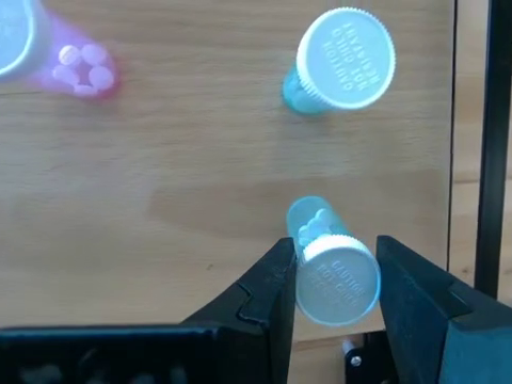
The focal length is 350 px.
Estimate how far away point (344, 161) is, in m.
0.159
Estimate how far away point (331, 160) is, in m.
0.158
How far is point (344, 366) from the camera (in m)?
0.344
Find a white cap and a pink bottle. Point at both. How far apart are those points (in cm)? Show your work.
White cap: at (338, 272), depth ≈ 9.3 cm
Pink bottle: at (18, 44), depth ≈ 7.8 cm
Difference across the image ≈ 9.3 cm
Depth difference = 9.3 - 7.8 = 1.5 cm
Total distance = √(difference across the image² + depth difference²) = √(9.3² + 1.5²) = 9.4 cm
